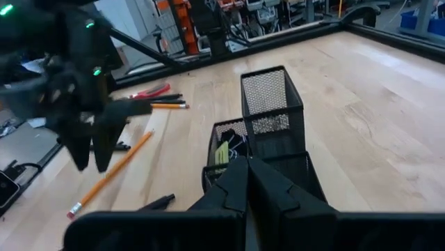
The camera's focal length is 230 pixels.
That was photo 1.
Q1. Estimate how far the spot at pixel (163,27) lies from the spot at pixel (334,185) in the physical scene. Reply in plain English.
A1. About 273.8 centimetres, straight-line.

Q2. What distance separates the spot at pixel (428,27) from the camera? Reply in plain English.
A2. It's 231.2 centimetres away.

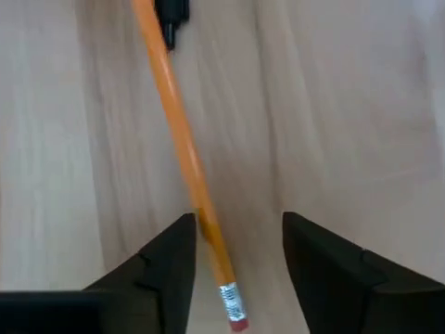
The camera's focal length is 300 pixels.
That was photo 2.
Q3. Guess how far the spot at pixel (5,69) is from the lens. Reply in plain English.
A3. The camera is 11.7 centimetres from the spot at pixel (5,69).

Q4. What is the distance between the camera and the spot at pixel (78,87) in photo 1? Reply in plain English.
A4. I'd estimate 27.2 centimetres.

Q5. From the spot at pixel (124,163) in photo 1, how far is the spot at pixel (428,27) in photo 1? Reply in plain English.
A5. ~321.0 centimetres

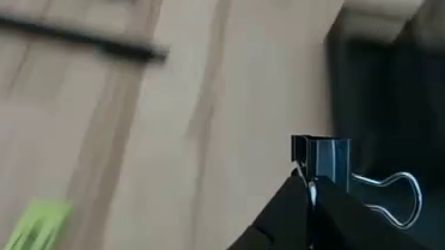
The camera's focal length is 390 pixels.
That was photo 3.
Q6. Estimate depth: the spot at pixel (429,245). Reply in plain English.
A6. About 22.7 centimetres.

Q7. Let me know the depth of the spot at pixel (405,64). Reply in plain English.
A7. Roughly 26.7 centimetres from the viewpoint.

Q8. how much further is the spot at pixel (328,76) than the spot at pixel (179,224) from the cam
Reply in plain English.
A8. The spot at pixel (328,76) sits 5.5 centimetres further back.

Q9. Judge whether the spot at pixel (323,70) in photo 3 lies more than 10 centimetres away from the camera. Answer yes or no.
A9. yes

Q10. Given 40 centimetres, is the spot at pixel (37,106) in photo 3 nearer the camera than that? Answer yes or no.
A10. yes

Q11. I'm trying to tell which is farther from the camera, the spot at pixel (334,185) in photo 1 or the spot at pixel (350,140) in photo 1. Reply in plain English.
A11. It would be the spot at pixel (350,140) in photo 1.

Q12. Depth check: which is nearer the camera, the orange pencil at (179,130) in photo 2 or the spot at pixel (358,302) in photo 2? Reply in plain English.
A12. The spot at pixel (358,302) in photo 2, I think.

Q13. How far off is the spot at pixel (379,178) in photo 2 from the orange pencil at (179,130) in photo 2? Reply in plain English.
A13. Best guess: 8.3 centimetres.

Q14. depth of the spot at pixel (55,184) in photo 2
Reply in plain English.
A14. Depth: 11.6 centimetres.

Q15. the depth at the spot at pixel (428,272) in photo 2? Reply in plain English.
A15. Its depth is about 12.3 centimetres.

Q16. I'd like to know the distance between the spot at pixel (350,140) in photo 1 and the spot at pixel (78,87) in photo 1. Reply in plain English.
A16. They're about 34.5 centimetres apart.

